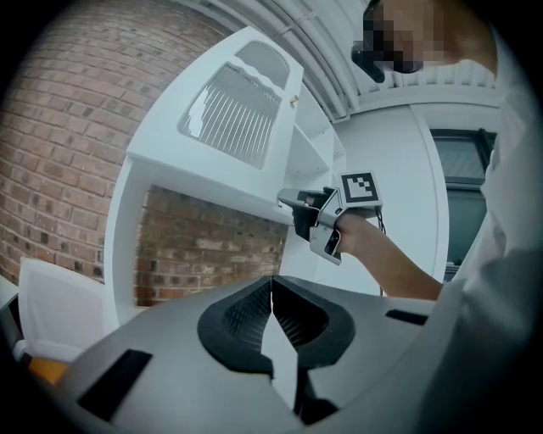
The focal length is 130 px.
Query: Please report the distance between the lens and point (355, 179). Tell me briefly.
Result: Roughly 17.9cm.
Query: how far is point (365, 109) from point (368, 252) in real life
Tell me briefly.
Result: Around 176.9cm.
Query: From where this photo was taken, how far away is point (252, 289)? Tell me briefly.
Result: Estimated at 8.2cm.
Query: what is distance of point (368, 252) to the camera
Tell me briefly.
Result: Depth: 16.8cm.
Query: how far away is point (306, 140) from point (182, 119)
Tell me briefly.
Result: Roughly 44.2cm.
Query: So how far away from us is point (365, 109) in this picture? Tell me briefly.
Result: It's about 100.9cm away.
